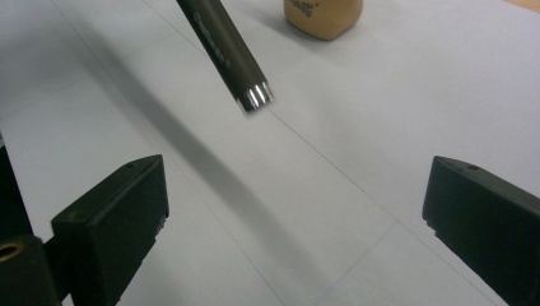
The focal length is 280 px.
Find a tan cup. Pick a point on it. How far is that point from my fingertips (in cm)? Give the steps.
Where the fingertips would meet: at (291, 168), depth ≈ 11.2 cm
Tan cup: at (322, 18), depth ≈ 27.4 cm
Ahead = object depth − fingertip depth = 27.4 − 11.2 = 16.2 cm
Right of the fingertips ≈ 4.4 cm
Down from the fingertips ≈ -14.0 cm
Straight-line distance = √(ahead² + right² + down²) = √(16.2² + 4.4² + (-14.0)²) = 21.9 cm
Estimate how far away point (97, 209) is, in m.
0.062
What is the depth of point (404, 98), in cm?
24.7
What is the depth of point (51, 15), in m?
0.360
